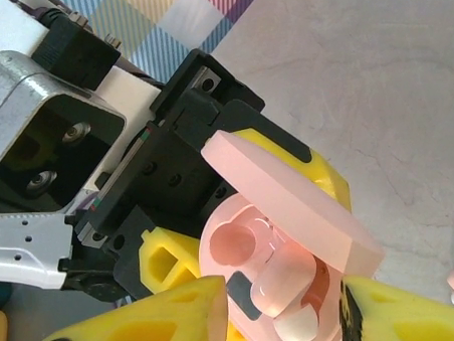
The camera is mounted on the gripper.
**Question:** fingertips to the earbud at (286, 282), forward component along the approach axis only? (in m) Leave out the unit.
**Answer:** 0.016

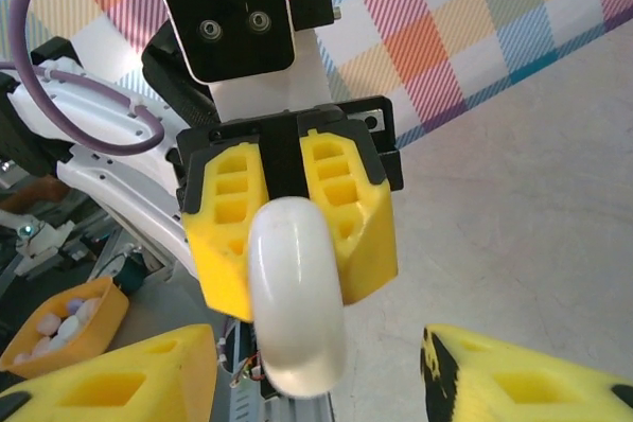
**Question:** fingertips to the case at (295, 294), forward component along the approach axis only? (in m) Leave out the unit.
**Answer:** 0.006

